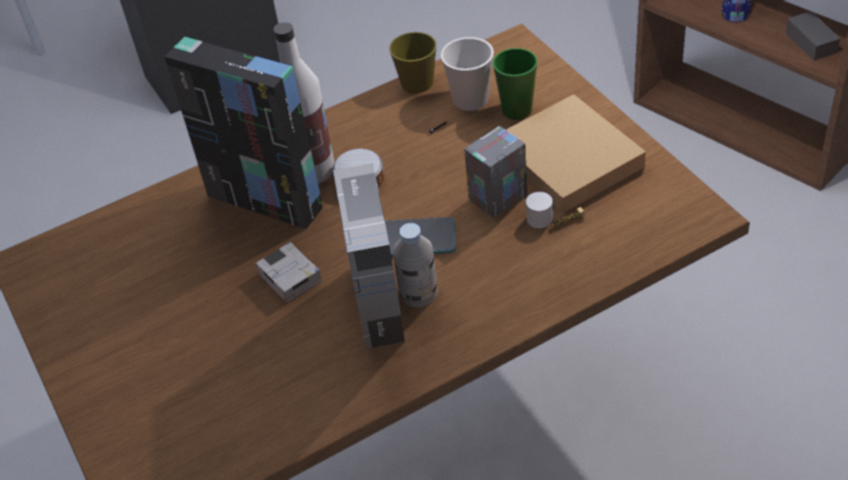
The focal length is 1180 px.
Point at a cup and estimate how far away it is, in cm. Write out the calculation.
Pixel: (468, 71)
Edges: (467, 37), (467, 109)
Apparent size = 109 - 37 = 72 px
Actual size ≈ 12.8 cm
Depth = focal length × actual size / apparent size = 1180 × 12.8 / 72 = 209.8 cm
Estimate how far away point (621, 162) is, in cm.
195.2
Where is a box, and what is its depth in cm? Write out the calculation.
Pixel: (496, 171)
Edges: (493, 130), (500, 212)
Apparent size = √((500 - 493)² + (212 - 130)²) = 82 px
Actual size ≈ 13.5 cm
Depth = focal length × actual size / apparent size = 1180 × 13.5 / 82 = 194.3 cm
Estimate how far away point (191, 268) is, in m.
1.923
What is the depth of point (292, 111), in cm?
181.0
